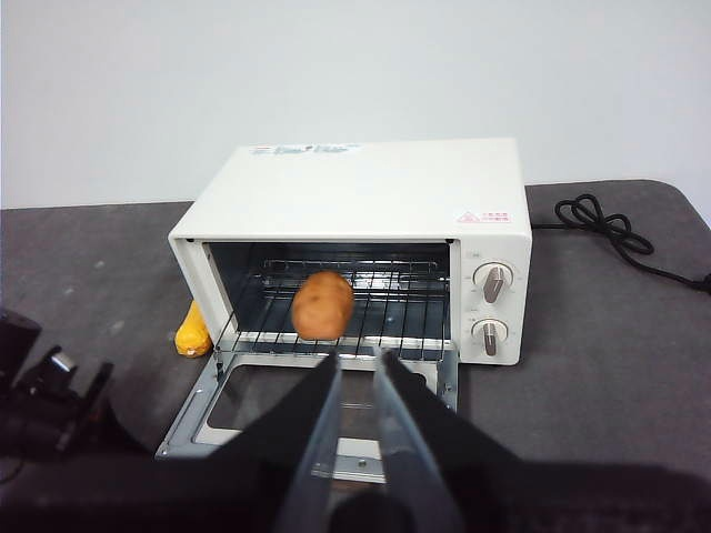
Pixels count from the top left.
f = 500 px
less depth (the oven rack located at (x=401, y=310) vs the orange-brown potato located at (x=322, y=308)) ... The orange-brown potato.
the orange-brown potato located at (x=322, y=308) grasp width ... 6 cm.
